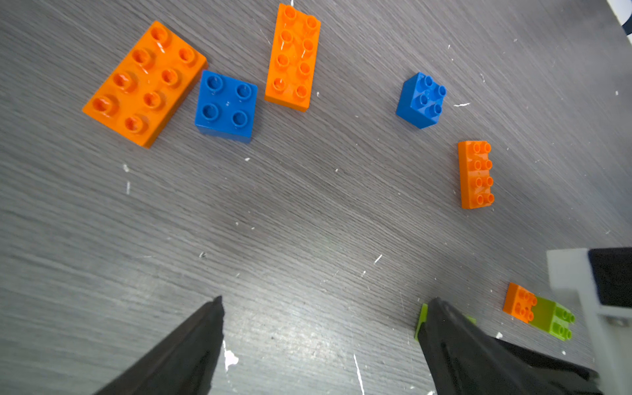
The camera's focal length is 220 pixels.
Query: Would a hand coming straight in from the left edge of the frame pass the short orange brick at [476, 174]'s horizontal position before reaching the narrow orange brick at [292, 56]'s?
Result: No.
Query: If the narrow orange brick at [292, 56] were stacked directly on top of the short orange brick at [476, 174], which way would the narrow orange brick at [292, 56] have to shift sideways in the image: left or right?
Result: Right.
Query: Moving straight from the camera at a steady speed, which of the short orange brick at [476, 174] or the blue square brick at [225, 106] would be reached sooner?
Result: The blue square brick.
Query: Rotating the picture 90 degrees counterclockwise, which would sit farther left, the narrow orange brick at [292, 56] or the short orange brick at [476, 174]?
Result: The narrow orange brick.
